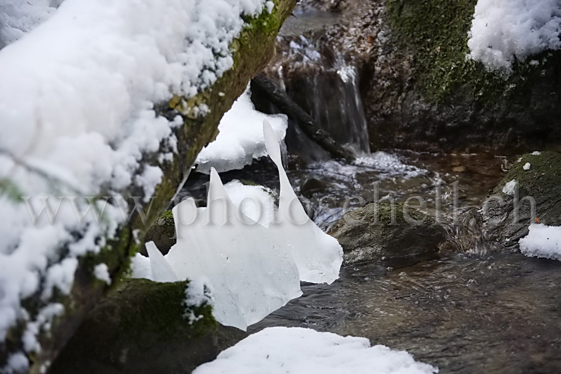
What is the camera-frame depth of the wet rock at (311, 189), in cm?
635.5
